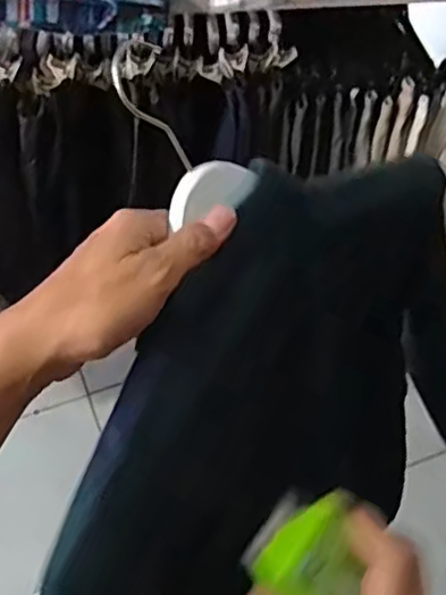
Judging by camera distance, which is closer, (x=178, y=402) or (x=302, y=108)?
(x=178, y=402)

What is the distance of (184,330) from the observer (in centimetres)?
39.8

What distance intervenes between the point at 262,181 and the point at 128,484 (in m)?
0.187

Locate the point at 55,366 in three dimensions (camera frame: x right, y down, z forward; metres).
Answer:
(-0.085, 0.034, 0.358)

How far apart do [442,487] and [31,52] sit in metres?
1.196

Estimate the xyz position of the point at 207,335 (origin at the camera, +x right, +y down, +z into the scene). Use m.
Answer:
(-0.010, 0.021, 0.413)

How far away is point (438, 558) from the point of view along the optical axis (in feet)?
5.083

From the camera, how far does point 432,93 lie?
924 mm

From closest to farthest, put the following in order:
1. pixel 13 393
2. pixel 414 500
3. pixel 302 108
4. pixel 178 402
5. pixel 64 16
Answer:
pixel 13 393, pixel 178 402, pixel 64 16, pixel 302 108, pixel 414 500

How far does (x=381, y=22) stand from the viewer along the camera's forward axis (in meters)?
0.953

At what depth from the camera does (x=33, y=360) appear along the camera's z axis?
1.124 feet

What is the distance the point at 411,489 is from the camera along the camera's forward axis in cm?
159.2

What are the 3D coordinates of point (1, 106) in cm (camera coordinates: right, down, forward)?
(-27.9, -24.0, 85.2)

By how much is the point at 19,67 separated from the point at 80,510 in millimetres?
644

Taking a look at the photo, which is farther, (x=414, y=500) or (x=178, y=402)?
(x=414, y=500)

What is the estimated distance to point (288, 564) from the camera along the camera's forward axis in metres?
0.376

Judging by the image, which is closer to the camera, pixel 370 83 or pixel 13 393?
pixel 13 393

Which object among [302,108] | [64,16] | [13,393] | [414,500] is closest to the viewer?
[13,393]

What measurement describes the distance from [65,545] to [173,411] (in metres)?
0.087

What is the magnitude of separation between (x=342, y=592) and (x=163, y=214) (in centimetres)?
21.8

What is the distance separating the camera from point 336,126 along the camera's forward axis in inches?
37.21

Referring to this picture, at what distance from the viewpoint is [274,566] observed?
1.240 feet

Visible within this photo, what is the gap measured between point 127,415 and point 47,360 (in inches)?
2.46
